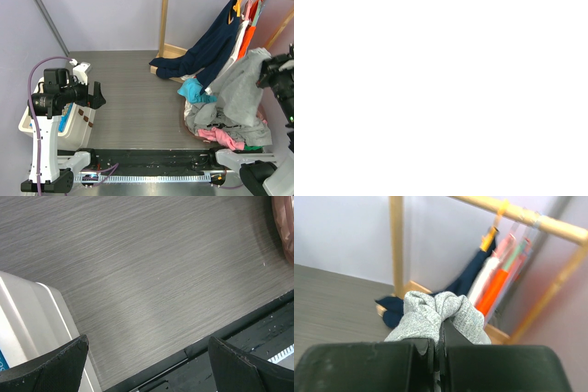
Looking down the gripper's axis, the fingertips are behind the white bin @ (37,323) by 6.0 cm.
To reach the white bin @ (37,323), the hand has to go left.
